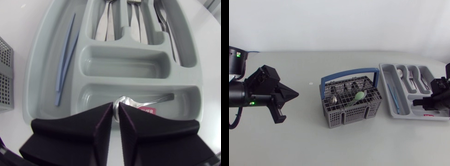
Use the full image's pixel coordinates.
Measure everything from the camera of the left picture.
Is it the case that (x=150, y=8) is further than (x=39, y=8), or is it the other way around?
(x=39, y=8)

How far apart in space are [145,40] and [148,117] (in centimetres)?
17.8

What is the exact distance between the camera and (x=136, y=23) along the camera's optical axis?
0.667 feet

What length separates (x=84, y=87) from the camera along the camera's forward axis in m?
0.138

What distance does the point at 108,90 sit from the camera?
15.4 cm

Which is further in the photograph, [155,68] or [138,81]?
[155,68]

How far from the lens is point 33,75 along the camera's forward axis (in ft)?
0.465

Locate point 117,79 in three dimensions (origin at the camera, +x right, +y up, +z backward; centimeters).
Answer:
(0.8, 0.5, -13.7)

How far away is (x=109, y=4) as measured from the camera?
0.214 meters

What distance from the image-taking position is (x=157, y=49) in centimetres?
14.6

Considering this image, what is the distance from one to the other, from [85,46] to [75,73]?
0.038m

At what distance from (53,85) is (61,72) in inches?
1.00

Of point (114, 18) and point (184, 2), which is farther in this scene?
point (184, 2)

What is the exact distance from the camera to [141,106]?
16.7 centimetres

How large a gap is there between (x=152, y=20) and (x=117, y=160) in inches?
10.31

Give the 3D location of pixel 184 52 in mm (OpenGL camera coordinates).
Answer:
(141, 57, -175)

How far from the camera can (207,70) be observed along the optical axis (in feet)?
0.641
